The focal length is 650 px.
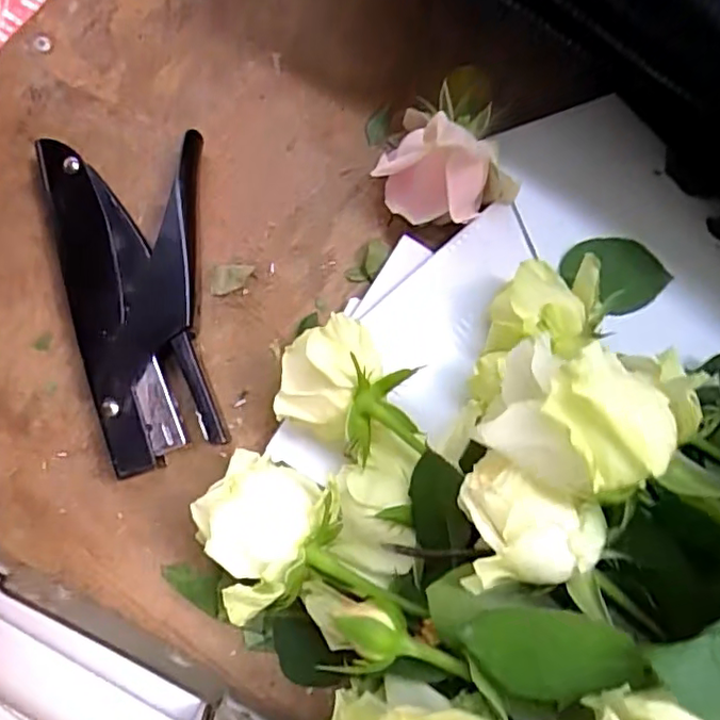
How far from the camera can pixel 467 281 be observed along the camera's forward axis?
304 millimetres

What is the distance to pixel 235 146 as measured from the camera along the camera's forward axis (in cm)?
32.1

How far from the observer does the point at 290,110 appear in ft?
1.05

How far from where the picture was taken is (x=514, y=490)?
203mm

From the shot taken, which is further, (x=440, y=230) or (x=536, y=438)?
(x=440, y=230)

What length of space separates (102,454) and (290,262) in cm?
12.4

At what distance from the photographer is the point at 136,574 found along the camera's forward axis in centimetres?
29.1

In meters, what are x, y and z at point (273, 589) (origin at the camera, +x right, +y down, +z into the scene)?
(-0.033, 0.087, 0.246)

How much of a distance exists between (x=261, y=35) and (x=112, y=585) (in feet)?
0.88

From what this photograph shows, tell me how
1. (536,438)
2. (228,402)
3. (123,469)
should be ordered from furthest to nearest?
(228,402) → (123,469) → (536,438)

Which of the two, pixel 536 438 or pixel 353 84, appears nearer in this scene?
pixel 536 438

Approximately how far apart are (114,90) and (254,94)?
6.7 cm

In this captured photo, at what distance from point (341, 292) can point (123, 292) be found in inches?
3.87

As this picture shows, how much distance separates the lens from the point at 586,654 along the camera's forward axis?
0.18 metres

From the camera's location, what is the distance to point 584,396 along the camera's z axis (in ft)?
0.60

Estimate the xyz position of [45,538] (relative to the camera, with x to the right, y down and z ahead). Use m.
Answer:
(-0.140, 0.079, 0.291)

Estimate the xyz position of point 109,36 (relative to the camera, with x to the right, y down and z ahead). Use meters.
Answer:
(-0.123, -0.158, 0.319)

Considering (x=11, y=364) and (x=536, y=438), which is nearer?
(x=536, y=438)

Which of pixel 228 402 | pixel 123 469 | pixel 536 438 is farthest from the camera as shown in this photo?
pixel 228 402

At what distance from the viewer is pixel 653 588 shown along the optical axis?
214 millimetres

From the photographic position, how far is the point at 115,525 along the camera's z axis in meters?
0.29

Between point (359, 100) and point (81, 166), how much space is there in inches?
5.25

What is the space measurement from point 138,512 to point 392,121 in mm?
222
